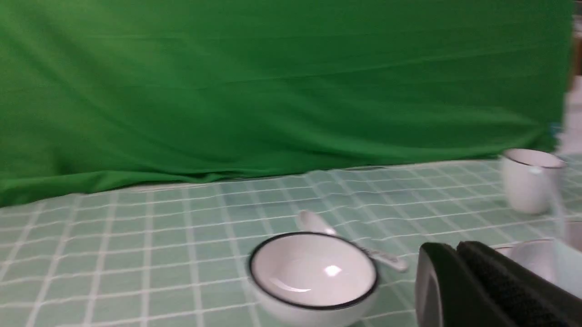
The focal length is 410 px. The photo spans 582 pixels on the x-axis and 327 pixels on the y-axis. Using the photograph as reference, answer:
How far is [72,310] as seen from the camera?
37.7 centimetres

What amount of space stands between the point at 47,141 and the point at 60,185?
63 millimetres

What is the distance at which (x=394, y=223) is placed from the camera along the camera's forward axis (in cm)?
53.8

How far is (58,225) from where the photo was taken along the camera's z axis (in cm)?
51.4

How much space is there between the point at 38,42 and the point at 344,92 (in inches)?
17.31

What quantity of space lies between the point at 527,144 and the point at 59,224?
814 mm

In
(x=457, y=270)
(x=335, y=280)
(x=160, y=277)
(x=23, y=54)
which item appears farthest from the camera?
(x=23, y=54)

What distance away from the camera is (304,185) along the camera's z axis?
0.642 meters

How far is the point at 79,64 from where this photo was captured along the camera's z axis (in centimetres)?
55.7

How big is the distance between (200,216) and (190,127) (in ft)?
0.505

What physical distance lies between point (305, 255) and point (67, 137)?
15.79 inches

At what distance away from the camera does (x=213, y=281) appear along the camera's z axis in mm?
420

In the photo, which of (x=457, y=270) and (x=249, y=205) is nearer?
(x=457, y=270)

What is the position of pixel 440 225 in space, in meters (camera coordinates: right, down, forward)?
(0.195, 0.075, 0.540)

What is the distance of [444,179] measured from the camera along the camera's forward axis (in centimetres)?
68.1

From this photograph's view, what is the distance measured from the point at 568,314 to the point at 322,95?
60.9 centimetres

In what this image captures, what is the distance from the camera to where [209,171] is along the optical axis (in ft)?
2.140

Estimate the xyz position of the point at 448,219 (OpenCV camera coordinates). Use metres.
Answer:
(0.210, 0.068, 0.556)

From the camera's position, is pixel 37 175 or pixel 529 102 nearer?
pixel 37 175

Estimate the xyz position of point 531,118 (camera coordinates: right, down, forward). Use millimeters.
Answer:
(463, -97, 799)

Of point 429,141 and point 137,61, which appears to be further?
point 429,141

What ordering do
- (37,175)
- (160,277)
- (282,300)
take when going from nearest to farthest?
(282,300)
(160,277)
(37,175)

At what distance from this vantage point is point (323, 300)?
14.43 inches
